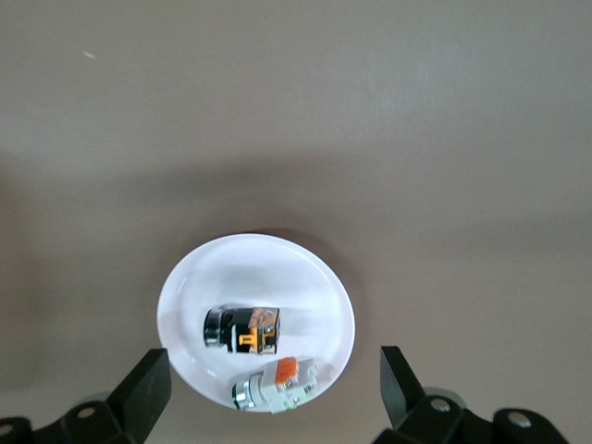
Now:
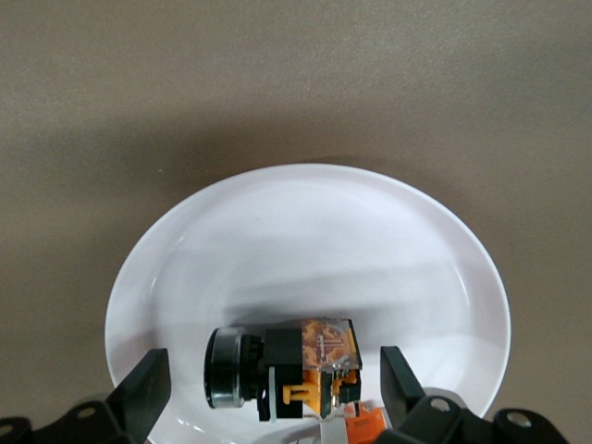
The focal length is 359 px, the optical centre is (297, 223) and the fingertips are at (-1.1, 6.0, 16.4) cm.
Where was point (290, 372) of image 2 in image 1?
[243, 328]
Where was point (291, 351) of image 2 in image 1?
[245, 319]
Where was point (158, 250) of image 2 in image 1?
[185, 269]
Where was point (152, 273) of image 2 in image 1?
[181, 281]
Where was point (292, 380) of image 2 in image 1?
[244, 332]
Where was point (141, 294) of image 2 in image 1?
[175, 291]
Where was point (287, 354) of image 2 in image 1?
[243, 320]
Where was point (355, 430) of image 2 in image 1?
[281, 369]
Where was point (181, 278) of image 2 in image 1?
[195, 283]
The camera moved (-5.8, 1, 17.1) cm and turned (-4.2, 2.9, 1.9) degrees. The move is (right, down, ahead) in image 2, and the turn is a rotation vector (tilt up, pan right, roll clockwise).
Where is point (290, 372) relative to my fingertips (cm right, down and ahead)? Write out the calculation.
In image 1: (243, 328)
Lens distortion: small
Corrected for the turn = (243, 328) rotated by (4.2, -2.9, -1.9) degrees = (229, 303)
Parallax in y = 303 − 372 = -69 px
Pixels from centre = 303 − 223 = 80 px
Depth = (focal length × move down − pixels from centre × move ahead) / parallax = (359 × 1 − 80 × 17.1) / (-69) = (359 − 1368) / (-69) = -1009 / (-69) = 14.6 cm
Right of the camera = (x − centre x) × depth / focal length = (290 − 297) × 14.6 / 359 = -0.3 cm
Down from the camera = (y − centre y) × depth / focal length = (372 − 223) × 14.6 / 359 = 6.1 cm
From the fingertips = (right, down, depth) − fingertips = (-0.3, 6.1, 14.6) − (-1.1, 6.0, 16.4) = (0.8, 0.1, -1.8) cm
Between the fingers? yes
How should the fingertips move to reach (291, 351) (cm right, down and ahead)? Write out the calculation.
In image 1: (245, 319)
Lens distortion: small
Corrected for the turn = (245, 319) rotated by (4.2, -2.9, -1.9) degrees = (230, 294)
Parallax in x = 230 − 291 = -61 px
Pixels from centre = 230 − 297 = -67 px
Depth = (focal length × move right − pixels from centre × move ahead) / parallax = (359 × (-5.8) − (-67) × 17.1) / (-61) = (-2082.2 − (-1145.7)) / (-61) = -936.5 / (-61) = 15.4 cm
Right of the camera = (x − centre x) × depth / focal length = (291 − 297) × 15.4 / 359 = -0.3 cm
Down from the camera = (y − centre y) × depth / focal length = (351 − 223) × 15.4 / 359 = 5.5 cm
From the fingertips = (right, down, depth) − fingertips = (-0.3, 5.5, 15.4) − (-1.1, 6.0, 16.4) = (0.8, -0.5, -1.0) cm
Between the fingers? yes
